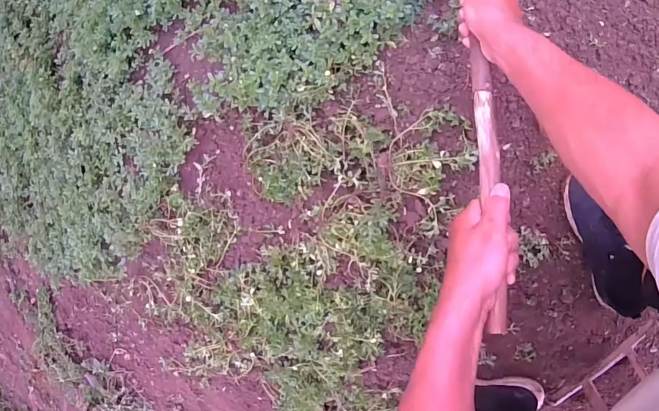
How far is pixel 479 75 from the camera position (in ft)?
1.378

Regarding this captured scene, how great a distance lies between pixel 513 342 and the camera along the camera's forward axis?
27.81 inches

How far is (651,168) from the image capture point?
0.752ft

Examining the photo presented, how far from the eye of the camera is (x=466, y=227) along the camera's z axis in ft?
1.242

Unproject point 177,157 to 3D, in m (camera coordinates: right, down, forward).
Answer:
(-0.281, -0.090, 0.716)

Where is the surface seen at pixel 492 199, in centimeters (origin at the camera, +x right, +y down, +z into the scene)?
(16.1, -0.8, 38.7)

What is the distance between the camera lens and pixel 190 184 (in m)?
0.822

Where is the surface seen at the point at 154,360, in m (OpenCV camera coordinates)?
(-0.517, 0.405, 1.033)

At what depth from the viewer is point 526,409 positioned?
2.090ft

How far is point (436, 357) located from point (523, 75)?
0.282 metres

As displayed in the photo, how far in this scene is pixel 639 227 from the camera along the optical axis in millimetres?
228

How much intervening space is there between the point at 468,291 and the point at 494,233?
0.202 feet

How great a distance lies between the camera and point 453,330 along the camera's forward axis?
35.0 centimetres

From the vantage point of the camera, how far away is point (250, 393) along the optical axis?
91.9 cm
